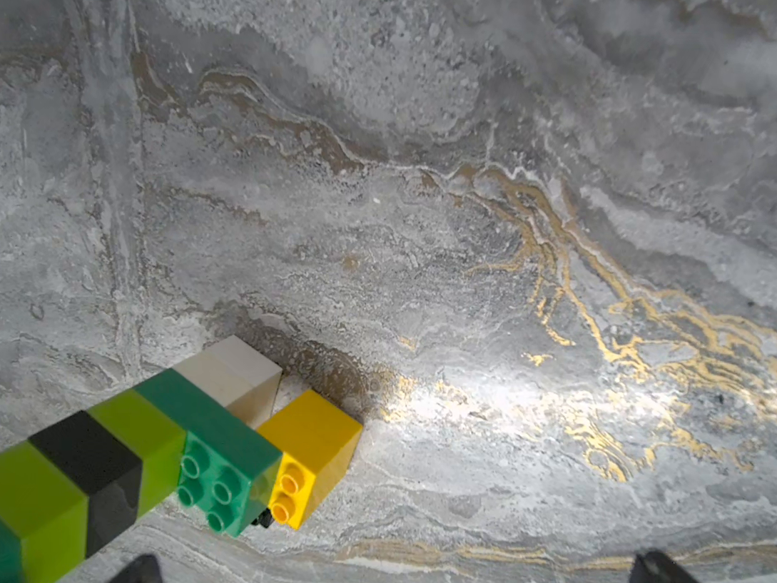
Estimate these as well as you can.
Question: Rotate the picture so its left edge becomes the top. Is the yellow brick at column 309, row 430 now below or above the black lego brick at column 80, row 448?
Answer: Below.

Question: If the black lego brick at column 80, row 448 slid sideways at a constant speed, which way, left or right, would get it out of the photo sooner?
Answer: Left.

